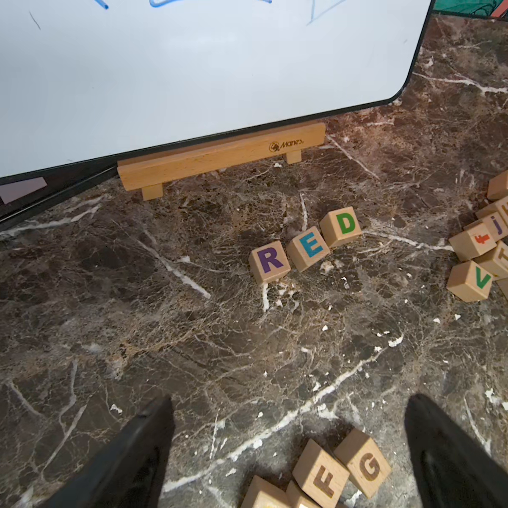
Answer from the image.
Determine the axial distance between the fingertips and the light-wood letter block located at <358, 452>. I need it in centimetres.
7.4 cm
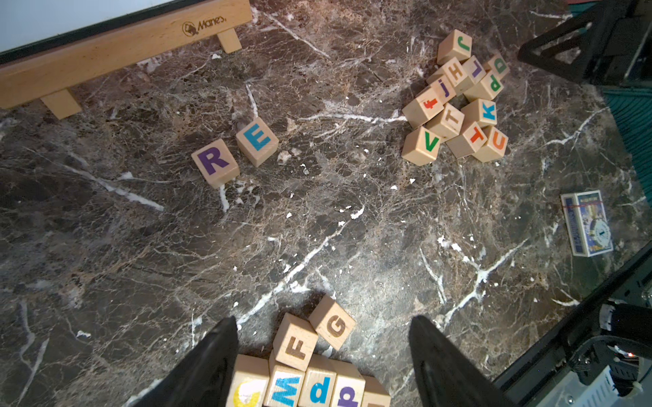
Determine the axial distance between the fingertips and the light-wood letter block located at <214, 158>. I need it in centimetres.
13.2 cm
